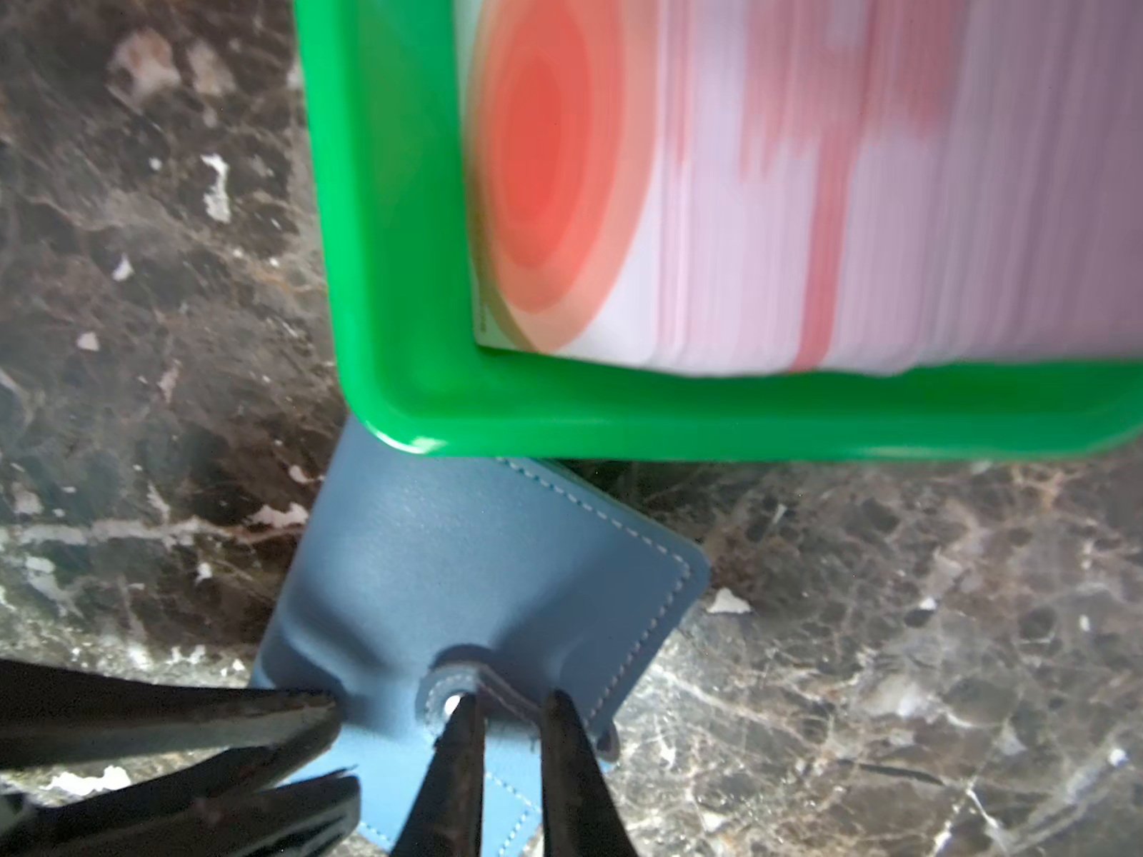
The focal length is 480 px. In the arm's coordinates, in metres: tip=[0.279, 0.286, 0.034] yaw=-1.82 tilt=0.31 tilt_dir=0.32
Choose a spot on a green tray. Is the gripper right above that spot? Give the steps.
Green tray: pixel (392, 223)
Where the gripper would land: (511, 710)
Gap right in the picture ≈ -0.015 m
Gap up in the picture ≈ 0.083 m
Picture right, in the arm's axes = (cos(yaw), sin(yaw)) = (cos(-1.82), sin(-1.82)) = (-0.247, -0.969)
Picture up, in the arm's axes = (-sin(yaw), cos(yaw)) = (0.969, -0.247)
Move = gap right · picture right + gap up · picture up = -0.015 · (-0.247, -0.969) + 0.083 · (0.969, -0.247) = (0.084, -0.006) m
Target = tip + move = (0.279, 0.286) + (0.084, -0.006) = (0.363, 0.280) m
Length of the move = √(0.084² + (-0.006)²) = 0.084 m
Lined up (within 0.02 m)? 0.084 ≥ 0.02, so no
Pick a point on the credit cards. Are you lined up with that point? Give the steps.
Credit cards: pixel (794, 185)
Where the gripper would land: (511, 710)
Gap right in the picture ≈ 0.033 m
Gap up in the picture ≈ 0.083 m
Picture right, in the arm's axes = (cos(yaw), sin(yaw)) = (cos(-1.82), sin(-1.82)) = (-0.247, -0.969)
Picture up, in the arm's axes = (-sin(yaw), cos(yaw)) = (0.969, -0.247)
Move = gap right · picture right + gap up · picture up = 0.033 · (-0.247, -0.969) + 0.083 · (0.969, -0.247) = (0.072, -0.052) m
Target = tip + move = (0.279, 0.286) + (0.072, -0.052) = (0.351, 0.234) m
Length of the move = √(0.072² + (-0.052)²) = 0.089 m
Lined up (within 0.02 m)? 0.089 ≥ 0.02, so no
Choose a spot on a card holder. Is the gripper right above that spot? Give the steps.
Card holder: pixel (474, 563)
Where the gripper would land: (511, 710)
Gap right in the picture ≈ -0.008 m
Gap up in the picture ≈ 0.027 m
Picture right, in the arm's axes = (cos(yaw), sin(yaw)) = (cos(-1.82), sin(-1.82)) = (-0.247, -0.969)
Picture up, in the arm's axes = (-sin(yaw), cos(yaw)) = (0.969, -0.247)
Move = gap right · picture right + gap up · picture up = -0.008 · (-0.247, -0.969) + 0.027 · (0.969, -0.247) = (0.028, 0.001) m
Target = tip + move = (0.279, 0.286) + (0.028, 0.001) = (0.307, 0.287) m
Length of the move = √(0.028² + 0.001²) = 0.028 m
Lined up (within 0.02 m)? 0.028 ≥ 0.02, so no
